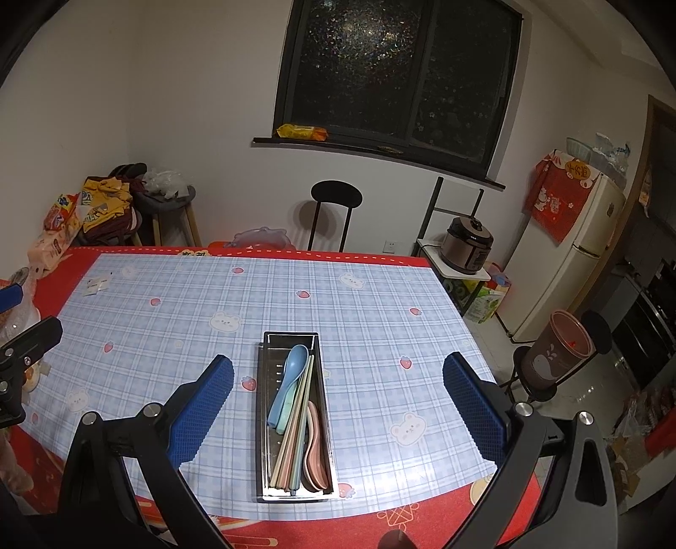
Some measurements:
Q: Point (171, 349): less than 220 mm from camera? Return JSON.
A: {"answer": false}
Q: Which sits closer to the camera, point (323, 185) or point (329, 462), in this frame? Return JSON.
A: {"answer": "point (329, 462)"}
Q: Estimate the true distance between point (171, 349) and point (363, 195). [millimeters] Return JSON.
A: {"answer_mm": 1247}
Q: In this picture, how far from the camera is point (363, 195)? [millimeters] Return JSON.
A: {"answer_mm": 1393}
